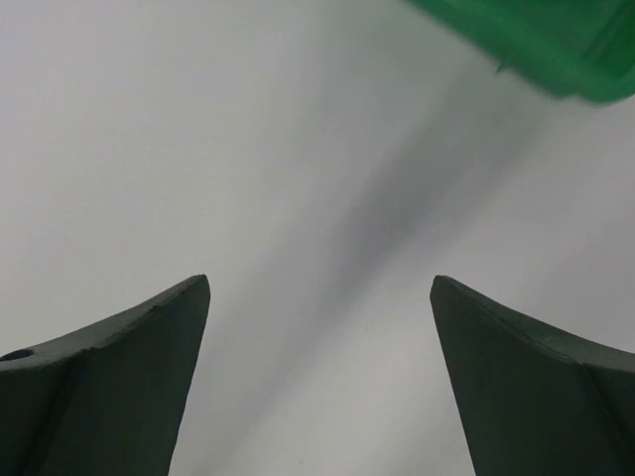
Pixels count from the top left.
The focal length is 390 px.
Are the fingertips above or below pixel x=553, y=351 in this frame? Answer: above
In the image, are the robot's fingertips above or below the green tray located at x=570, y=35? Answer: below
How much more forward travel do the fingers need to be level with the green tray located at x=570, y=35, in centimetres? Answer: 18 centimeters
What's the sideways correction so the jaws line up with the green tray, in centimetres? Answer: 17 centimeters to the right
